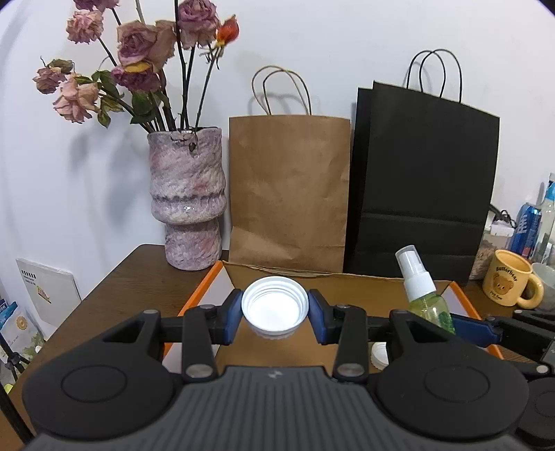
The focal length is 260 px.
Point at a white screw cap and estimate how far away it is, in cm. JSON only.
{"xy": [275, 307], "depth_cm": 13.8}
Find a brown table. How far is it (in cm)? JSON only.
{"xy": [114, 288], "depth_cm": 36.8}
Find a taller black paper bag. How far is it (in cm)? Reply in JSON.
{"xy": [423, 187], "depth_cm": 35.0}
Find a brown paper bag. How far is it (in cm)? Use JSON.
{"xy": [288, 194], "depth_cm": 41.8}
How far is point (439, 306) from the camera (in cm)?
14.8
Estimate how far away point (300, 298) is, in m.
0.142
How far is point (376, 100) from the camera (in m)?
0.314
